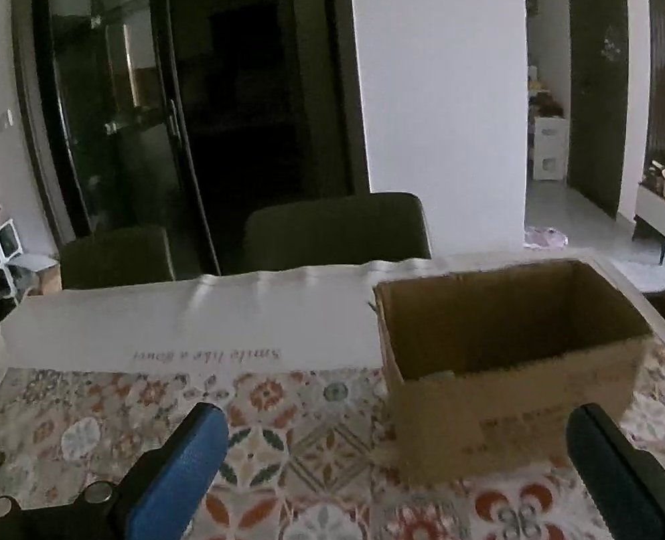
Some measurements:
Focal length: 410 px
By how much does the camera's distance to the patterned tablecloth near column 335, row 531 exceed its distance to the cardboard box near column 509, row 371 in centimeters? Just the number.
5
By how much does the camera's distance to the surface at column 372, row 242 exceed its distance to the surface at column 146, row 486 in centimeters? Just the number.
71
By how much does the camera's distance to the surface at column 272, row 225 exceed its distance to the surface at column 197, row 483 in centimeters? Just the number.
71
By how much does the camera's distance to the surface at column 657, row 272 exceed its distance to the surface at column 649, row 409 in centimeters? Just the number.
142
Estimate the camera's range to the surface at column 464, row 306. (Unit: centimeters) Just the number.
41
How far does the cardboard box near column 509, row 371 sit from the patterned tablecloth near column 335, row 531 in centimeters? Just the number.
22
